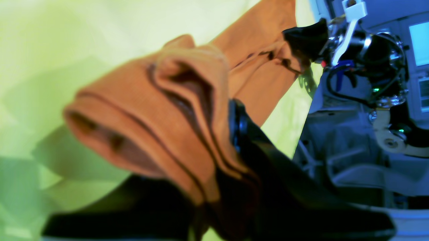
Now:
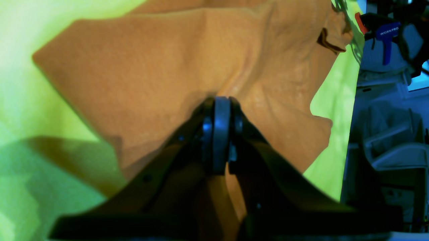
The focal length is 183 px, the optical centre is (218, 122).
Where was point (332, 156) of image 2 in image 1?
[286, 139]
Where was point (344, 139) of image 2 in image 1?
[296, 131]
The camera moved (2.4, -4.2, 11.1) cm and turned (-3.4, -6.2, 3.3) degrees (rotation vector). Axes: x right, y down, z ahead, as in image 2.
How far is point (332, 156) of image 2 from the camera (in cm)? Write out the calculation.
Same point in image 1: (286, 139)
Lens distortion: small
With the camera's turn undone = (286, 139) rotated by (3.4, 6.2, -3.3) degrees = (310, 124)
Disparity in y = 124 - 156 = -32 px
Pixels from centre = 124 - 122 = 2 px
Depth = (focal length × move down - pixels from centre × move ahead) / disparity = (183 × (-4.2) - 2 × 11.1) / (-32) = (-768.6 - 22.2) / (-32) = -790.8 / (-32) = 24.7 cm
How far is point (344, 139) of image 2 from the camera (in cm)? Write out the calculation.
Same point in image 1: (296, 131)
Lens distortion: small
With the camera's turn undone = (296, 131) rotated by (3.4, 6.2, -3.3) degrees = (321, 115)
Disparity in y = 115 - 139 = -24 px
Pixels from centre = 115 - 122 = -7 px
Depth = (focal length × move down - pixels from centre × move ahead) / disparity = (183 × (-4.2) - (-7) × 11.1) / (-24) = (-768.6 - (-77.7)) / (-24) = -690.9 / (-24) = 28.8 cm
